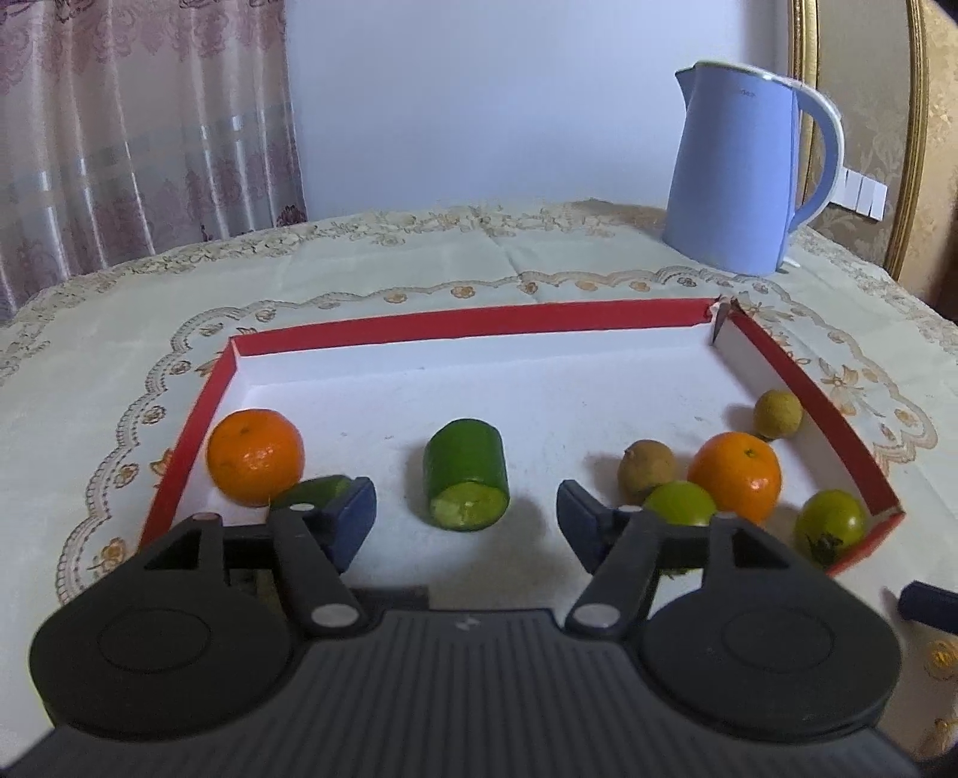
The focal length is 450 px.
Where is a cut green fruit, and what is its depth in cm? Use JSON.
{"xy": [464, 460], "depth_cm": 15.8}
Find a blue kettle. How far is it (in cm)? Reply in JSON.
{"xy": [733, 214], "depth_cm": 38.1}
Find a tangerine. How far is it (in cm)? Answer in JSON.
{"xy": [254, 449], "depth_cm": 16.5}
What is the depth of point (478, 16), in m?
0.76
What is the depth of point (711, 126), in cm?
35.4
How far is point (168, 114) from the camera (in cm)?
64.4
